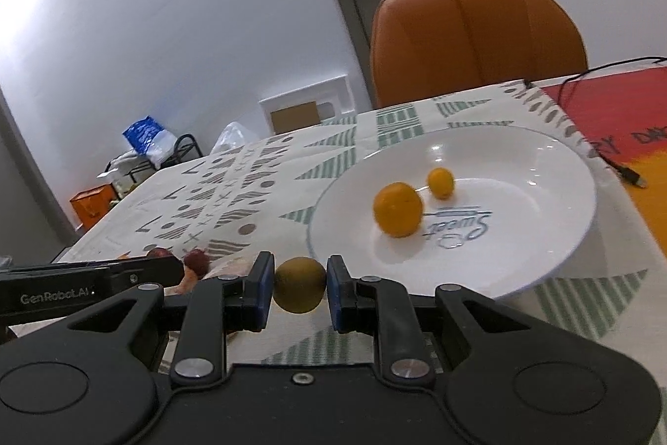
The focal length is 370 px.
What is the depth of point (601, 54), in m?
0.868
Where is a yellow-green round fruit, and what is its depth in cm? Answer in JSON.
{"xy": [299, 280], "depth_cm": 12.1}
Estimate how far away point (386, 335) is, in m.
0.069
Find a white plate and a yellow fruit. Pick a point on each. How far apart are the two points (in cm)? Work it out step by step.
White plate: pixel (521, 207), depth ≈ 23.6 cm
Yellow fruit: pixel (397, 207), depth ≈ 25.3 cm
Offset across the image ≈ 9.3 cm
Depth offset = 25.3 - 23.6 = 1.7 cm
Straight-line distance = √(offset across the image² + depth offset²) = √(9.3² + 1.7²) = 9.5 cm
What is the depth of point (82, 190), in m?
2.461
